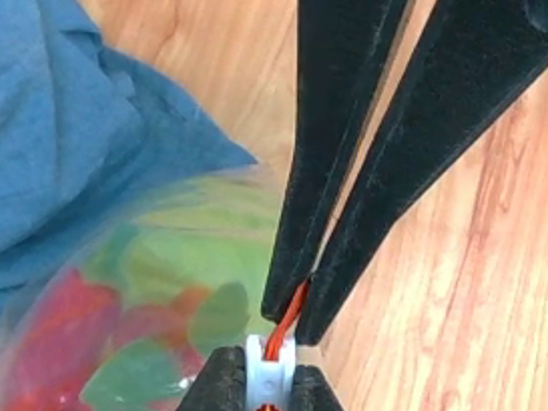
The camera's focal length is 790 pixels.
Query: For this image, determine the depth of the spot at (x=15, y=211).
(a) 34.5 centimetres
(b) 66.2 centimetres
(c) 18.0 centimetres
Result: a
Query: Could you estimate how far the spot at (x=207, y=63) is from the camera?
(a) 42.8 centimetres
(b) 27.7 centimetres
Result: a
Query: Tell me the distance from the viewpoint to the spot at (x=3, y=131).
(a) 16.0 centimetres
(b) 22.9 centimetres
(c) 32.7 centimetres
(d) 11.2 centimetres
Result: c
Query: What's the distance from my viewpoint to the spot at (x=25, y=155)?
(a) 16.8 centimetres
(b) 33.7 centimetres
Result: b
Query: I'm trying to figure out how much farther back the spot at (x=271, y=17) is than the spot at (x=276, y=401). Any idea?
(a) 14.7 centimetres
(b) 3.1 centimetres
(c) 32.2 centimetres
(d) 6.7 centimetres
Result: c
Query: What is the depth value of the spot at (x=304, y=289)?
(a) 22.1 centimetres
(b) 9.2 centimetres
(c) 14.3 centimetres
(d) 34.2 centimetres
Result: c
